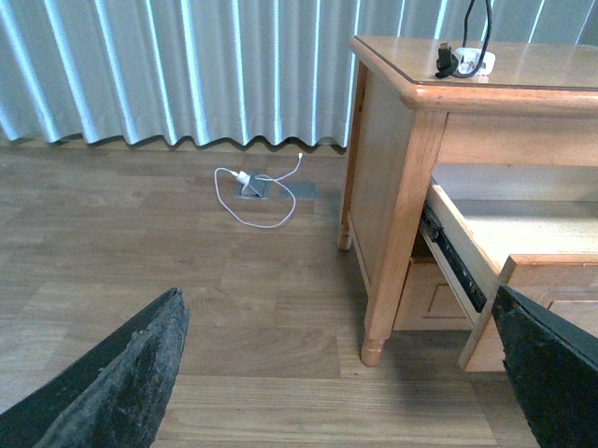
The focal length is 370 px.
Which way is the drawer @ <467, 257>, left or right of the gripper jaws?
Right, that's it.
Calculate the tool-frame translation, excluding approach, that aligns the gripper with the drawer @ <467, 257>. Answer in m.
It's 0.168m right and 0.149m down in the gripper's frame.
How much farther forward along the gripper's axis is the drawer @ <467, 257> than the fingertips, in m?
0.243m ahead.
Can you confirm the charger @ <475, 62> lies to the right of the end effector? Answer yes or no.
yes
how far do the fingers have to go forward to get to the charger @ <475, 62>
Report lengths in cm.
Close to 38.0cm.
